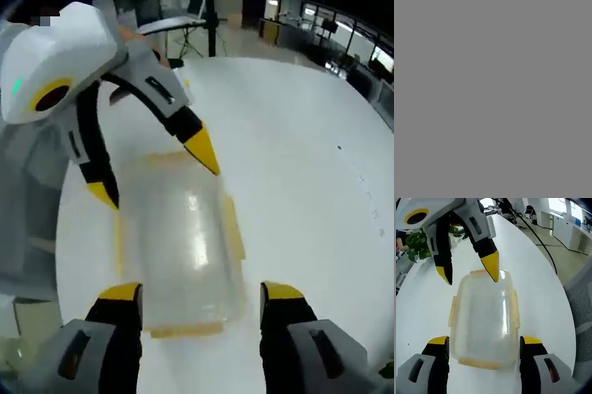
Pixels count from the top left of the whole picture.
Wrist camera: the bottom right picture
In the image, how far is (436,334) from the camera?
0.201 m

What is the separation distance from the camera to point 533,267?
0.246m

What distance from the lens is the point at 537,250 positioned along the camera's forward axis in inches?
11.37

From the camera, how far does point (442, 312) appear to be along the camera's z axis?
0.770 ft

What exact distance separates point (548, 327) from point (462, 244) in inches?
23.08

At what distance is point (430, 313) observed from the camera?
0.243m

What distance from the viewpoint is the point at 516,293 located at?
0.216 metres

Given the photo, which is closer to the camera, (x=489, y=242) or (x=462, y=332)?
(x=489, y=242)

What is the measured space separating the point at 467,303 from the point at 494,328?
0.103m

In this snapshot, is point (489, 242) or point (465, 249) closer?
point (489, 242)

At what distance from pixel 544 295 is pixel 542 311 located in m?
0.046

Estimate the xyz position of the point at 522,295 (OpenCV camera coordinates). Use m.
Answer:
(0.071, -0.003, 0.211)

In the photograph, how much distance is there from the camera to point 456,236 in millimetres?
478

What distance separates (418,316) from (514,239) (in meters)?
0.571

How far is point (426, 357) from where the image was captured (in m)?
0.043

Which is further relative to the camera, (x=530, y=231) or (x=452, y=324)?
(x=530, y=231)

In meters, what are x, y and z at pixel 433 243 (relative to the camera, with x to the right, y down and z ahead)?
(-0.101, -0.090, 0.099)
